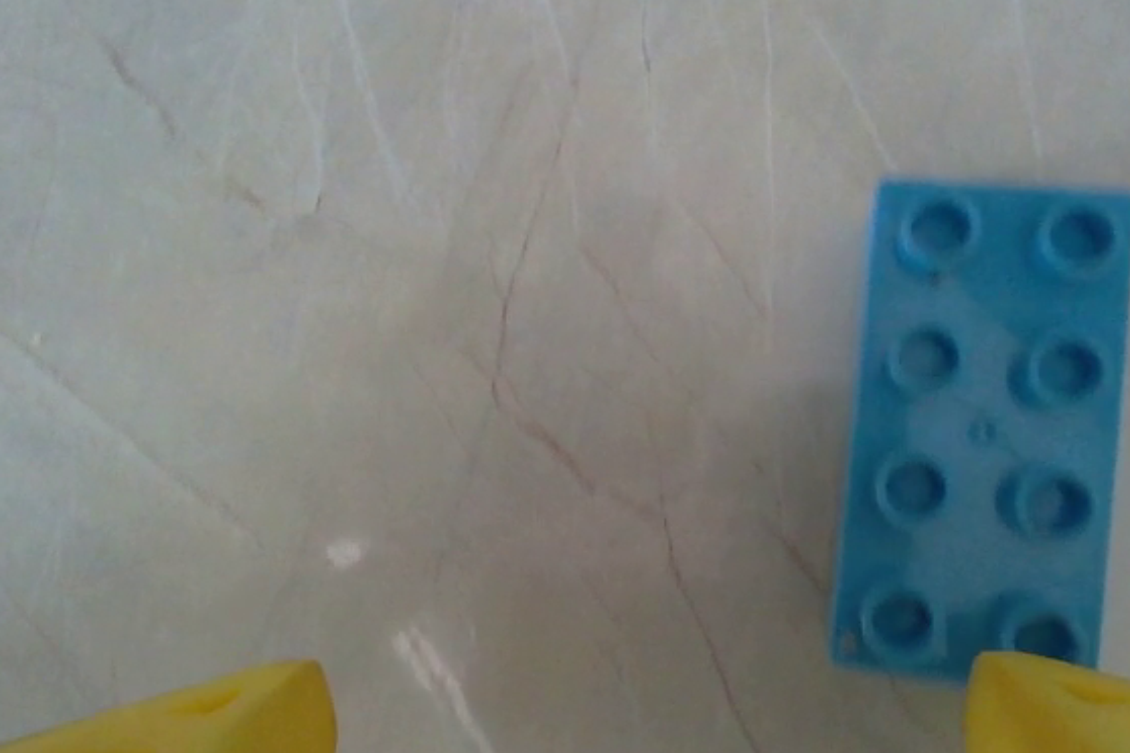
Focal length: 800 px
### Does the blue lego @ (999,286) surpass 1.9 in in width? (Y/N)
N

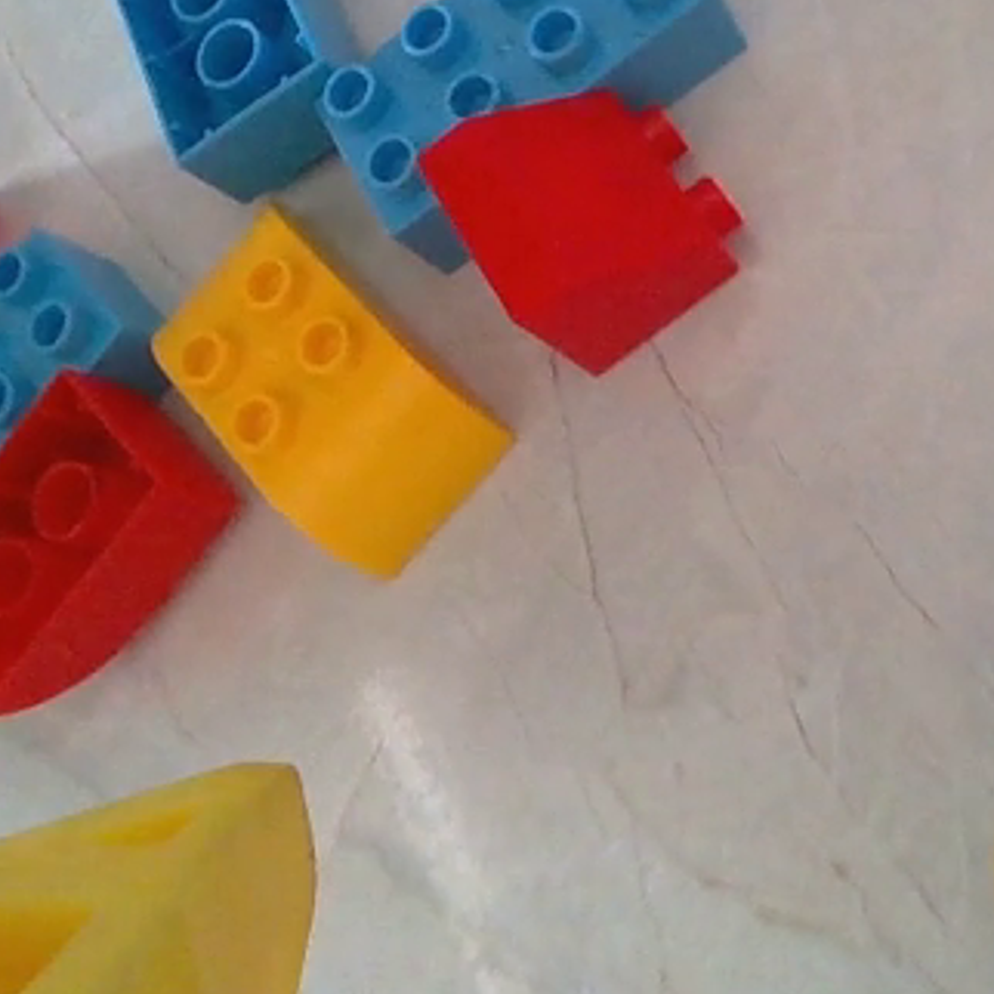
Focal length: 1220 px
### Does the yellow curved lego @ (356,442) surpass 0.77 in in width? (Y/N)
Y

